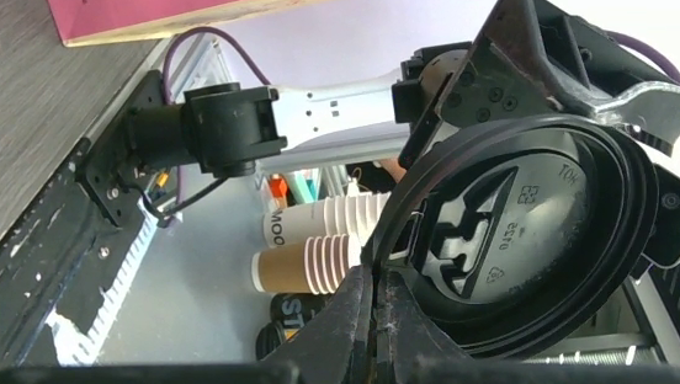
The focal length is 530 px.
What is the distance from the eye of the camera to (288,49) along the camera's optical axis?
817mm

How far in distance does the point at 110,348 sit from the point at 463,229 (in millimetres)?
417

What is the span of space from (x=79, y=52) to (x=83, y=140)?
0.273 ft

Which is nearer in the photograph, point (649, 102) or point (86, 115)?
point (649, 102)

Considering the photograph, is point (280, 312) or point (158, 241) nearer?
point (158, 241)

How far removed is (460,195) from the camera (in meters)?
0.154

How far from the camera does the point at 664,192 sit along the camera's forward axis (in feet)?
0.831

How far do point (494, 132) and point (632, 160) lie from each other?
0.154ft

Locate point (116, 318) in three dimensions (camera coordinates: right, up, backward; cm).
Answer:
(-20.2, -11.5, -49.5)

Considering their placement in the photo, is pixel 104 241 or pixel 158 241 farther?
pixel 158 241

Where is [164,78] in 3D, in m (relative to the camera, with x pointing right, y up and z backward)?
(-0.202, 0.132, -0.636)

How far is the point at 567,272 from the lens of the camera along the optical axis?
172mm

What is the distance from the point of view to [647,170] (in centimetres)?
15.3

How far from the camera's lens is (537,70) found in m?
0.160

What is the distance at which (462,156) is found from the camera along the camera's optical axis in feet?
0.463

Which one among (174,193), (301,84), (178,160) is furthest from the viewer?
(301,84)

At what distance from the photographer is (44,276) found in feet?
1.379

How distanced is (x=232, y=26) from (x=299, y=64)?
11.2 cm

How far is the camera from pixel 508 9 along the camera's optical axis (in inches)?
7.84

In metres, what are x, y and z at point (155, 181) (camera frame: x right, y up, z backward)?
(-0.196, 0.011, -0.588)

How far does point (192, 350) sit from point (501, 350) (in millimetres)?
519

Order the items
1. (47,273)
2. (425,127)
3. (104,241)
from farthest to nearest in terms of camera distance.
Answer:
(104,241)
(47,273)
(425,127)
